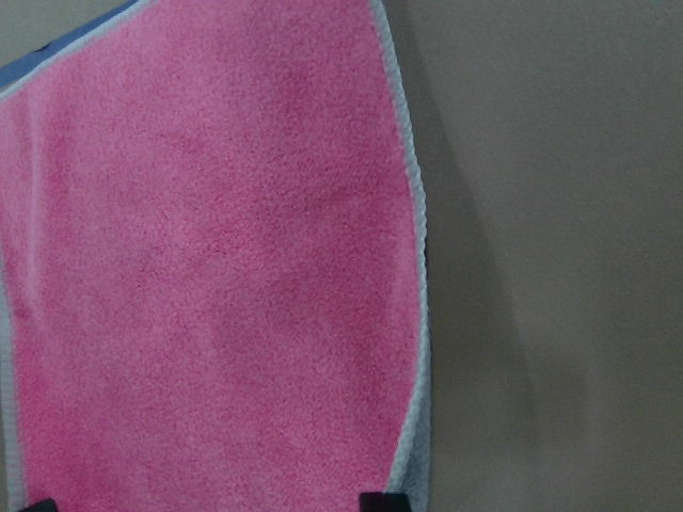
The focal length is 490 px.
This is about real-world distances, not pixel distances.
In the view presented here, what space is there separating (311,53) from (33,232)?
174mm

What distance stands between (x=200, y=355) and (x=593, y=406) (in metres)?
0.154

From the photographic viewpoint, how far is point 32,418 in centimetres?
26.6

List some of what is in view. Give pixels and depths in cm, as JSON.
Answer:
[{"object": "pink cloth", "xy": [213, 267], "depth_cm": 21.0}]

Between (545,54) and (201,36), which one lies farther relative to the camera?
(201,36)

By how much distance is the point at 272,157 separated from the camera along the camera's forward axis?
7.80 inches

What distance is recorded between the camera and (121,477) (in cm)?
23.9

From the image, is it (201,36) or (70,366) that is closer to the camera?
(201,36)

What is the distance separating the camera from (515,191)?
16.6 cm

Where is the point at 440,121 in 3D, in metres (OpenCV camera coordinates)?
(0.035, -0.047, 0.174)

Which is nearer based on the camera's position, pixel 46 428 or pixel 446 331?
pixel 446 331

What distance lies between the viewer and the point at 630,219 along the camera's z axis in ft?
0.503

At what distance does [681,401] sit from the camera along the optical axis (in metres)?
0.151

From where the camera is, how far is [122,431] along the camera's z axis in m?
0.237

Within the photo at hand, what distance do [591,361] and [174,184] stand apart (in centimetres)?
17.7

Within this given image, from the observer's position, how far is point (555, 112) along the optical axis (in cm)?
16.0

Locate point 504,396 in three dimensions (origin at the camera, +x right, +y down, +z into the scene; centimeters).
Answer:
(5.7, 4.9, 17.0)

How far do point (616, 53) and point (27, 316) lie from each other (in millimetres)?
291
